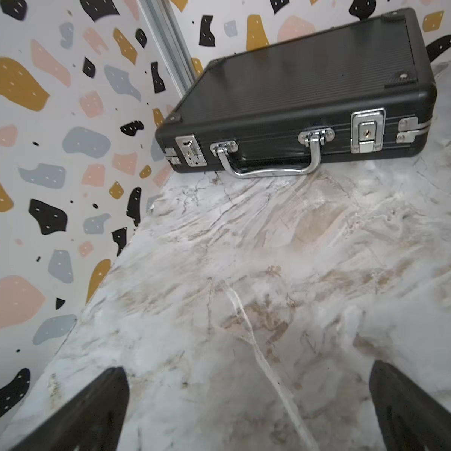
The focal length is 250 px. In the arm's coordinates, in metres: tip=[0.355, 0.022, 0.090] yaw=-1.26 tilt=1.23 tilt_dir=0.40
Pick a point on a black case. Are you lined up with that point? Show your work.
Black case: at (277, 91)
Going straight down, the gripper lands at: (287, 421)
Offset right in the picture ≈ 0.032 m (measured parallel to the ground, though from here the point appears left of the landing spot)
Offset up in the picture ≈ 0.279 m
Picture right, in the arm's axes = (cos(yaw), sin(yaw)) = (cos(-1.26), sin(-1.26)) = (0.306, -0.952)
Picture up, in the arm's axes = (-sin(yaw), cos(yaw)) = (0.952, 0.306)
Move = offset right × picture right + offset up × picture up = 0.032 × (0.306, -0.952) + 0.279 × (0.952, 0.306) = (0.275, 0.055) m
Target = tip + move = (0.355, 0.022) + (0.275, 0.055) = (0.630, 0.077) m
Distance to move = √(0.275² + 0.055²) = 0.280 m
Lined up (within 0.02 m)? 0.280 ≥ 0.02, so no
